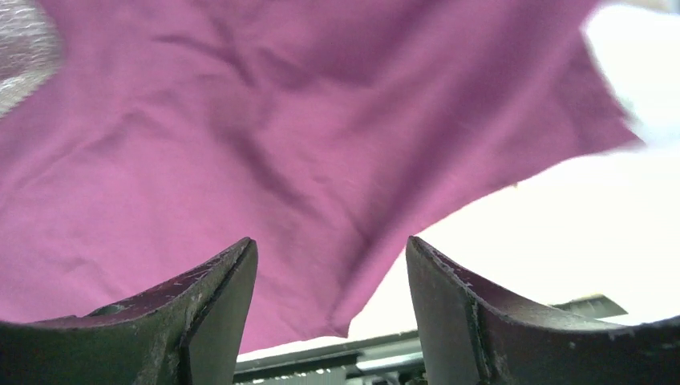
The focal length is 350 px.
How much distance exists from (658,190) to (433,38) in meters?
0.190

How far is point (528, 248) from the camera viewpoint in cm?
28.7

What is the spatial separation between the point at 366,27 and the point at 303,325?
300 mm

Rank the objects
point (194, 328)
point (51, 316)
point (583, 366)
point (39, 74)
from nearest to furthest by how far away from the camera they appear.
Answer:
point (583, 366)
point (194, 328)
point (39, 74)
point (51, 316)

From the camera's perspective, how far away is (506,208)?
10.78 inches

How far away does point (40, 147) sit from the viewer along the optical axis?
0.316 metres

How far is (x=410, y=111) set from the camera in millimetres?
248

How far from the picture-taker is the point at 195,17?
9.54 inches

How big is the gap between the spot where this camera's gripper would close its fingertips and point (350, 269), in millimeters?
186

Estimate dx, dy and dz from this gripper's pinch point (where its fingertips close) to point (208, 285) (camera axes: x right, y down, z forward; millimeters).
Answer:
(-31, 4, -57)

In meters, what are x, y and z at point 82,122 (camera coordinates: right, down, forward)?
(-0.222, -0.063, 0.296)

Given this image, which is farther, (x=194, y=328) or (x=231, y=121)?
(x=231, y=121)

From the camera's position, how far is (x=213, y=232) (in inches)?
13.20

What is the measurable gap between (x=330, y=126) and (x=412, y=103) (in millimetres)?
63

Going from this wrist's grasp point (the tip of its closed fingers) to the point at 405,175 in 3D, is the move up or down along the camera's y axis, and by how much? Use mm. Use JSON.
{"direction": "up", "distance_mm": 36}

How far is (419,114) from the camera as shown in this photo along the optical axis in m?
0.248

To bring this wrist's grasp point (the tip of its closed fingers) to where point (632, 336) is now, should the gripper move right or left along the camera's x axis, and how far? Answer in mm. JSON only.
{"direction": "right", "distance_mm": 38}

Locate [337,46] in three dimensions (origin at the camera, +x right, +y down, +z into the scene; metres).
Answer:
(-0.002, -0.101, 0.235)

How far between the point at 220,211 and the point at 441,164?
7.87 inches

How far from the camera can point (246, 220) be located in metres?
0.321

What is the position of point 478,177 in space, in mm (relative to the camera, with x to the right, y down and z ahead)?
(105, -13, 263)

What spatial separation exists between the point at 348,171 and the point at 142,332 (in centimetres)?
22.7

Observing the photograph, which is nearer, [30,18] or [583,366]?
[583,366]

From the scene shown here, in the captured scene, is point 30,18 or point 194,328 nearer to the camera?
point 194,328

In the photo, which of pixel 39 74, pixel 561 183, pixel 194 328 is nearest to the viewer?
pixel 194 328

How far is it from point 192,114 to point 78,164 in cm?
13.7

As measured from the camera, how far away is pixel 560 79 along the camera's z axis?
0.723ft
